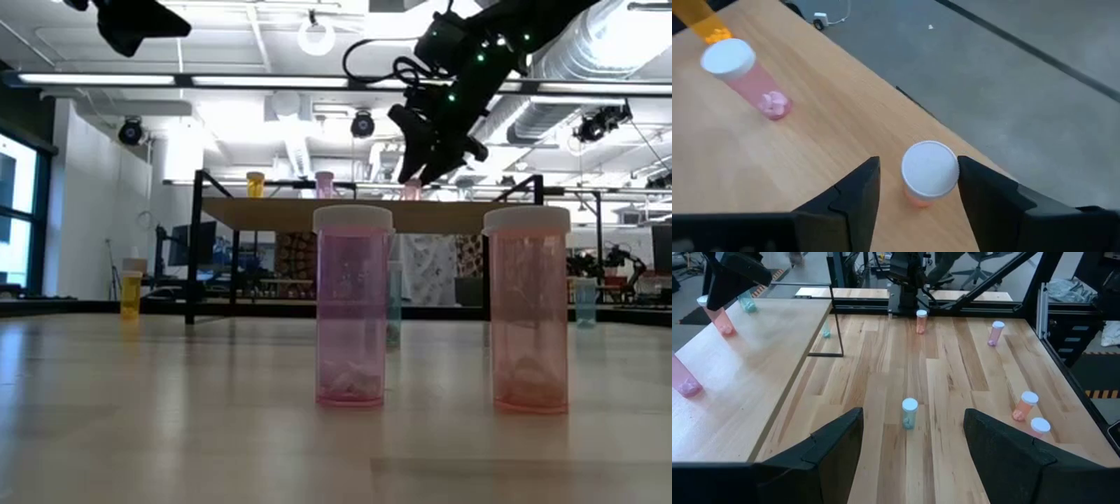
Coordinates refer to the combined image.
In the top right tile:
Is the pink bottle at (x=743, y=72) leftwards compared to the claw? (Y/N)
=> Y
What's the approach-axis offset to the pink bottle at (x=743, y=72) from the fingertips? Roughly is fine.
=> roughly 4 cm
